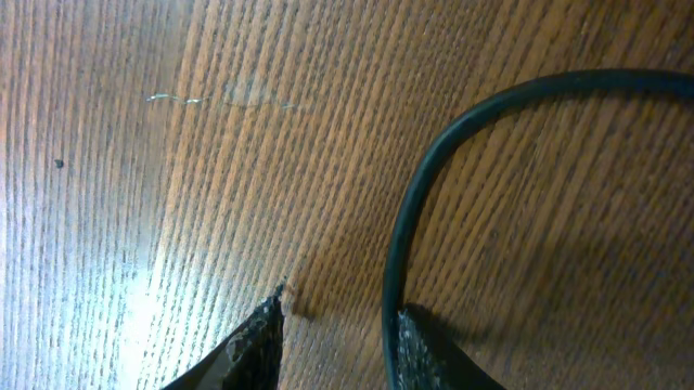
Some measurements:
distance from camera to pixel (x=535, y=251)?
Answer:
Around 8.9cm.
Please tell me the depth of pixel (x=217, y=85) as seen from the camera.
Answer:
Around 9.1cm.
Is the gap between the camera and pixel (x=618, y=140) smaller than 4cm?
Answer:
No.
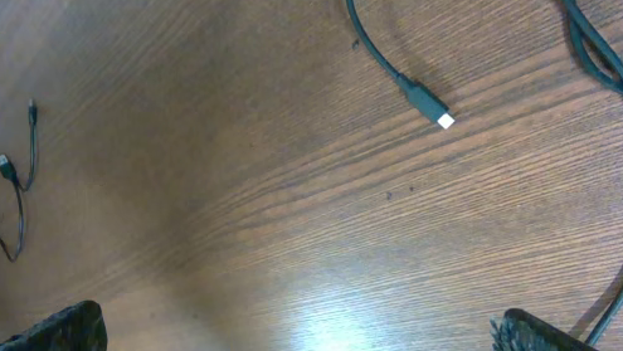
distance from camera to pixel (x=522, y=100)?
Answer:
Around 21.5cm.
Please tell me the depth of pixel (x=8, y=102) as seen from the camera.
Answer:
Around 48.4cm.
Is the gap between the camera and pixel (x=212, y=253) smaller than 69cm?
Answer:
Yes.
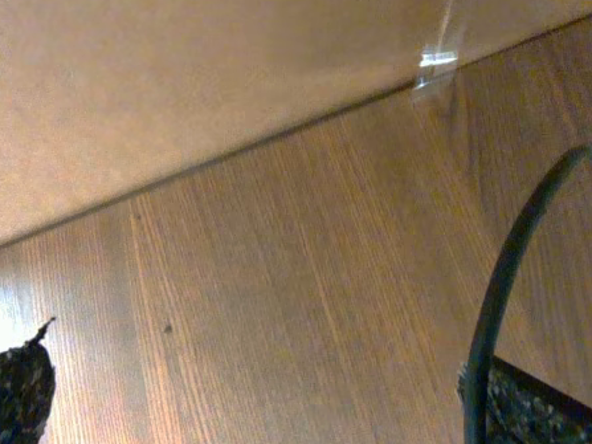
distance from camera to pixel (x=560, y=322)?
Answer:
Around 22.6cm.
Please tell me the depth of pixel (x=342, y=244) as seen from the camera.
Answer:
Around 25.1cm.
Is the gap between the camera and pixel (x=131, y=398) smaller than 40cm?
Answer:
Yes.
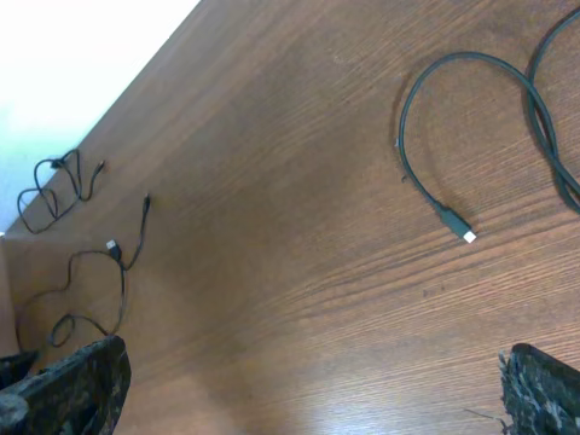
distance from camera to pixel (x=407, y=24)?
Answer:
Around 32.6cm.
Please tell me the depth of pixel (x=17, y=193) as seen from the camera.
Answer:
Around 79.4cm.
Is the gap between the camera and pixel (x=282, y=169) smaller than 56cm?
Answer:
Yes.
